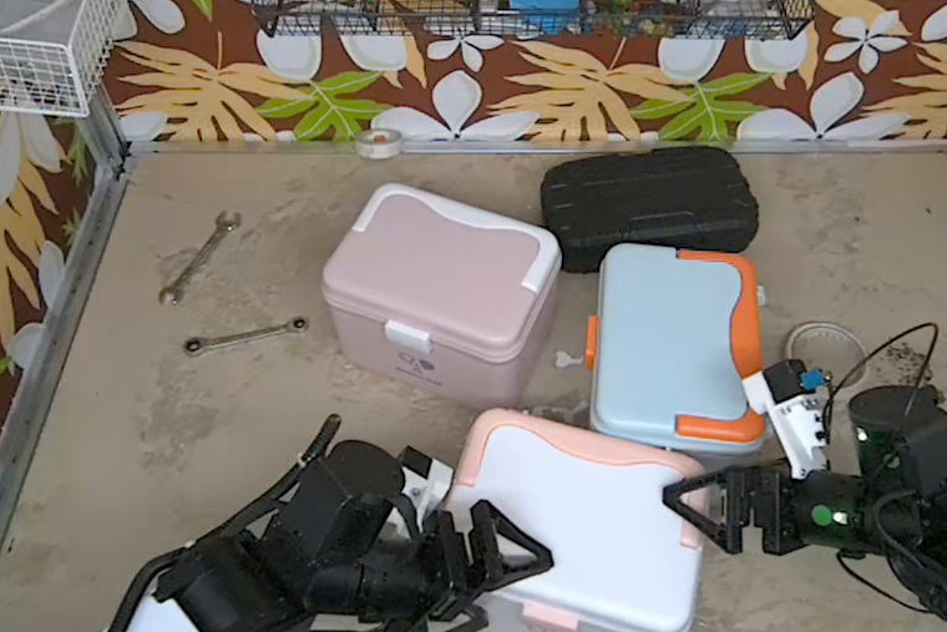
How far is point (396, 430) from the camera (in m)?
0.97
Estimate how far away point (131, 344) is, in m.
1.04
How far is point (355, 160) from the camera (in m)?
1.23
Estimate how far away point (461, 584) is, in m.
0.66
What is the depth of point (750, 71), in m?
1.18
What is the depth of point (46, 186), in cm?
111.6
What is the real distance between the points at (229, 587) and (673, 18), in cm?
70.2
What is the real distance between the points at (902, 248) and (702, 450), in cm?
48.7
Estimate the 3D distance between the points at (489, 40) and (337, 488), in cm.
70.2
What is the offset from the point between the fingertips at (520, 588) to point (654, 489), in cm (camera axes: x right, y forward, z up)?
11.4, 2.7, 7.3
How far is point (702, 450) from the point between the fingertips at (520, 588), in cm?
20.1
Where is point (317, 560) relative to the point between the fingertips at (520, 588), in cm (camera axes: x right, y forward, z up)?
-13.6, -14.4, 7.4
